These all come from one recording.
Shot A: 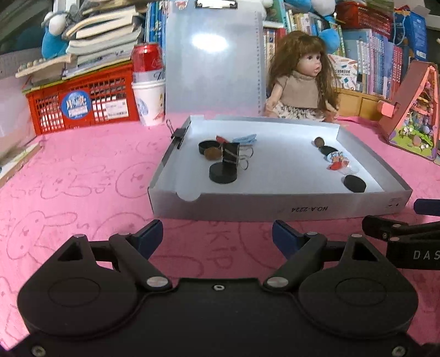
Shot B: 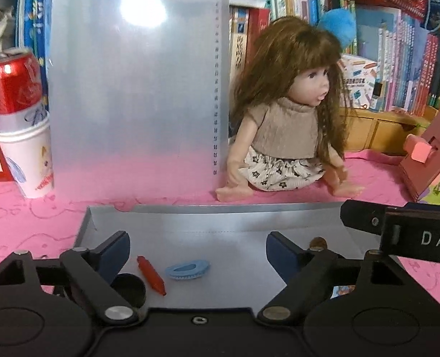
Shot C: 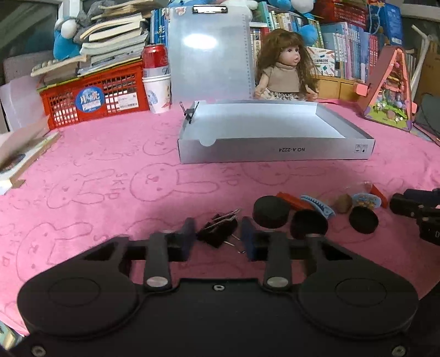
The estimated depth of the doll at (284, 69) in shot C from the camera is 48.8 centimetres.
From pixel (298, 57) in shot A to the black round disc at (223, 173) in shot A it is 32.0 centimetres.
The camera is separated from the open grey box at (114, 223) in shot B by 25.2 centimetres.
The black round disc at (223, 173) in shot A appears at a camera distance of 23.9 centimetres.
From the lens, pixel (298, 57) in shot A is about 36.2 centimetres away.
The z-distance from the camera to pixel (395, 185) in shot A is 19.8 centimetres.
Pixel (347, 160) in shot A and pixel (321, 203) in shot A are 15.9 centimetres apart.
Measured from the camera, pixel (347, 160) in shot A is 27.7 centimetres away.
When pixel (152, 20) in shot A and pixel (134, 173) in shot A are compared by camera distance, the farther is pixel (152, 20) in shot A.
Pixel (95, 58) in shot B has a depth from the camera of 27.1 centimetres.
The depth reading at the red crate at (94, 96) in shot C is 49.7 centimetres.
